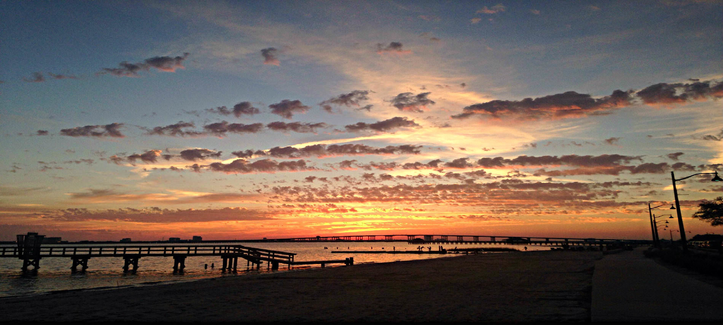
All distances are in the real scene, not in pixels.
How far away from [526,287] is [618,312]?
28.4 ft

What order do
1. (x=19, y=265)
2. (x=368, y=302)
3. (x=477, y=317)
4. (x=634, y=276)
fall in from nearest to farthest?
(x=477, y=317) → (x=368, y=302) → (x=634, y=276) → (x=19, y=265)

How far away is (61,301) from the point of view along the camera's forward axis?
1744 cm

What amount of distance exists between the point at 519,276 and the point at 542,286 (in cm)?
732

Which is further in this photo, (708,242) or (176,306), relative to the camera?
(708,242)

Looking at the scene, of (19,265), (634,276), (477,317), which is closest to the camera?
(477,317)

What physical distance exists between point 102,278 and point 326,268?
23206 millimetres

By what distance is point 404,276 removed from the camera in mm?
27281

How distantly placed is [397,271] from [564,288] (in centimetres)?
1672

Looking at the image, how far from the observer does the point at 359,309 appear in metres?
13.3

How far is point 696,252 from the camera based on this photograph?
1662 inches

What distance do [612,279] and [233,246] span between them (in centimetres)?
4610

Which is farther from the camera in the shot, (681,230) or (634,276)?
(681,230)

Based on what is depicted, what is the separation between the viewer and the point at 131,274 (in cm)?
4788

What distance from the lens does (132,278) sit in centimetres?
4184

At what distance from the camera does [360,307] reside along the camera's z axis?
13.7m

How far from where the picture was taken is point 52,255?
5034 cm

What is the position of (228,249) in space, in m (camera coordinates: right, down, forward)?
(-15.49, 10.19, 47.84)

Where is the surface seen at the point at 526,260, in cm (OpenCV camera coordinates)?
(1956, 1164, 4872)

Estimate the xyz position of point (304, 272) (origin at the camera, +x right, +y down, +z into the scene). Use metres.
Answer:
(-4.99, 9.71, 36.28)

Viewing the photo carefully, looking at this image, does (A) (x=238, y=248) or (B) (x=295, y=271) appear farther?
(A) (x=238, y=248)

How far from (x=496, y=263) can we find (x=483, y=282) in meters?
22.7

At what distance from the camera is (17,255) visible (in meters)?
51.1
